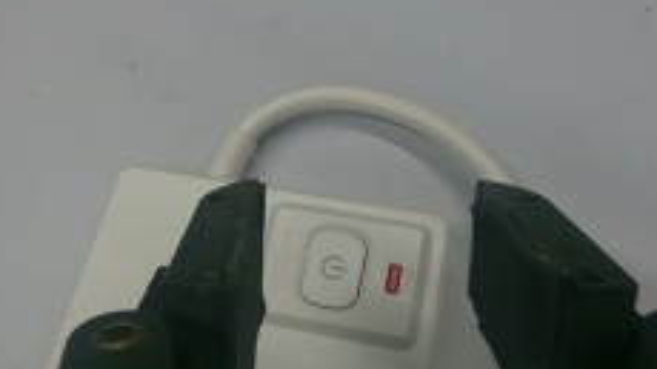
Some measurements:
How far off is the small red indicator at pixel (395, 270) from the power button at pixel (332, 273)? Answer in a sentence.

The vector from the power button at pixel (332, 273) to the small red indicator at pixel (395, 270) has a length of 0.5 inches.

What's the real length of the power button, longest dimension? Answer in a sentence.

Measured end to end, the power button is approximately 0.7 inches.

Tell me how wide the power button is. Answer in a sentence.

The estimated width of the power button is 0.5 inches.

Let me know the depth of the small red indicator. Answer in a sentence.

Seen from the camera, the small red indicator lies at a depth of 5.4 inches.

